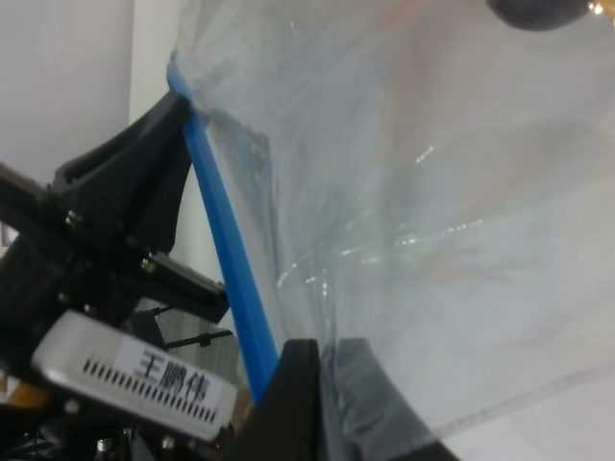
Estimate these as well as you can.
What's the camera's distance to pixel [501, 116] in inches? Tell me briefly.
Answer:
Around 11 inches.
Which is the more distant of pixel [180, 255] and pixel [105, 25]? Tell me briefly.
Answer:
Pixel [105, 25], I'd say.
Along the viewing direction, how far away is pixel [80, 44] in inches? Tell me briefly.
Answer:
About 33 inches.
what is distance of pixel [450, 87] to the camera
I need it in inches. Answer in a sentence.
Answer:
I'd estimate 11 inches.
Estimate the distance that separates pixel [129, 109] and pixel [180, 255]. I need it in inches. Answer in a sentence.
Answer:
It comes to 14 inches.
